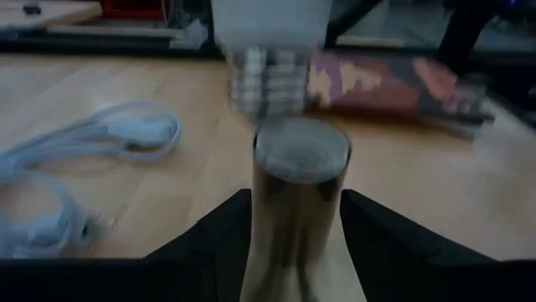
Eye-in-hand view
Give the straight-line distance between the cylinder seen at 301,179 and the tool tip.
18 millimetres
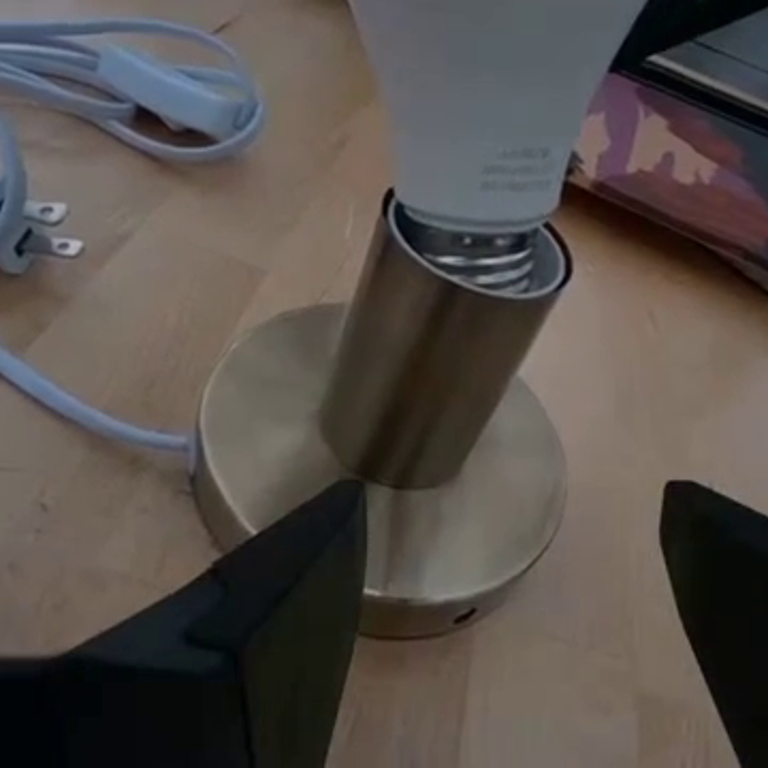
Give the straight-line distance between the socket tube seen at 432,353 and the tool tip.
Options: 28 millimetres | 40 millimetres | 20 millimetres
40 millimetres
